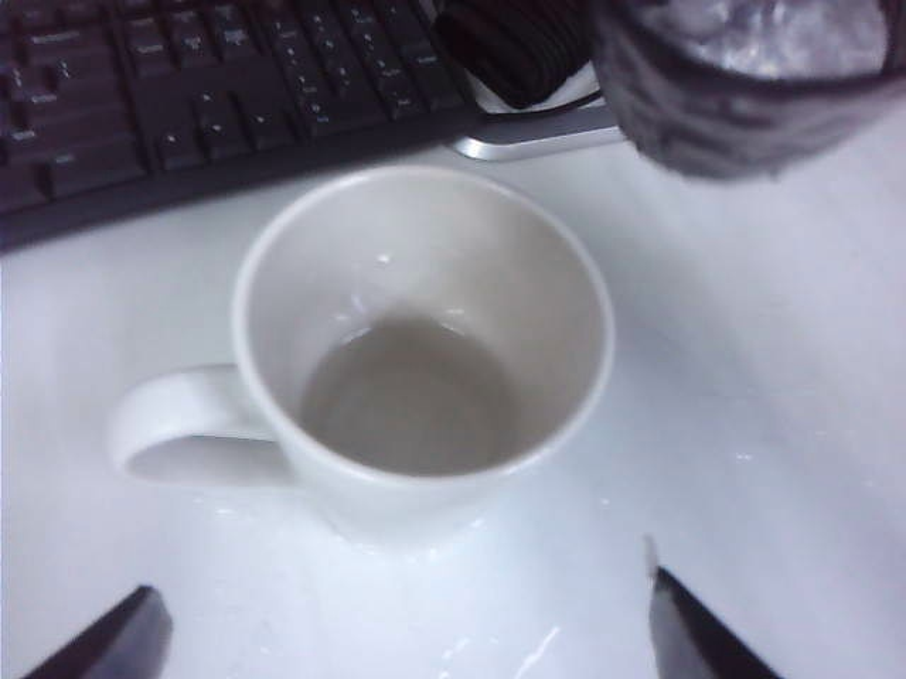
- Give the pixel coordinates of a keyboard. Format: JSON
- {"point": [169, 99]}
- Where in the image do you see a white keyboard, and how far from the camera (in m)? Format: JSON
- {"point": null, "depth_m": null}
